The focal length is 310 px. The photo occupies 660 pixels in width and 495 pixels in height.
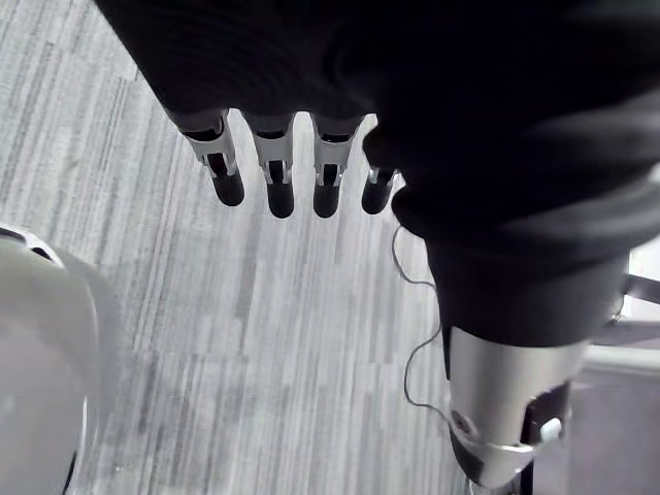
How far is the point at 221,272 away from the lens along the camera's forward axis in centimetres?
66.7

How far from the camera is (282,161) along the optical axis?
0.129 metres

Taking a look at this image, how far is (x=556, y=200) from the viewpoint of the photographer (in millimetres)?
43

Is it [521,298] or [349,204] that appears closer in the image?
[521,298]

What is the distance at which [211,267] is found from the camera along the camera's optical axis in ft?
2.144

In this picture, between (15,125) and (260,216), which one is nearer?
(15,125)

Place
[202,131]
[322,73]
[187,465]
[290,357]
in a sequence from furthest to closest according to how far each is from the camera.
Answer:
[290,357] → [187,465] → [202,131] → [322,73]

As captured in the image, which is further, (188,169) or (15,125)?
(188,169)

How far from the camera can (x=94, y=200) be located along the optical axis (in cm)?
52.9

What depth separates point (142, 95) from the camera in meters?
0.578

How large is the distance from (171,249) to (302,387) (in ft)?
1.513

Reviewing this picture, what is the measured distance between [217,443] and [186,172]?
567 millimetres

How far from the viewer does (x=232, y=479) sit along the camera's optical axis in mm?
674

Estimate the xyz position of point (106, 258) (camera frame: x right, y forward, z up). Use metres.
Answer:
(-0.402, 0.537, 0.000)

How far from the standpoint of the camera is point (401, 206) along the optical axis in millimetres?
62

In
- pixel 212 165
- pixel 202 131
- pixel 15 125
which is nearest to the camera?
pixel 202 131

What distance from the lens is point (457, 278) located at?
5.9 centimetres

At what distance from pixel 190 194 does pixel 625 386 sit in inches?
65.16

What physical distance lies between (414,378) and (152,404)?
738mm

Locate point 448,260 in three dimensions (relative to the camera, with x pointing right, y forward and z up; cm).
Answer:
(2.1, 6.1, 0.0)

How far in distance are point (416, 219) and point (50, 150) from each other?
2.186 ft

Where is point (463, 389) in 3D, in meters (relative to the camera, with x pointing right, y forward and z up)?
(0.042, 0.105, -0.044)

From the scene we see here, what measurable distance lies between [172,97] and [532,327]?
8.3 cm
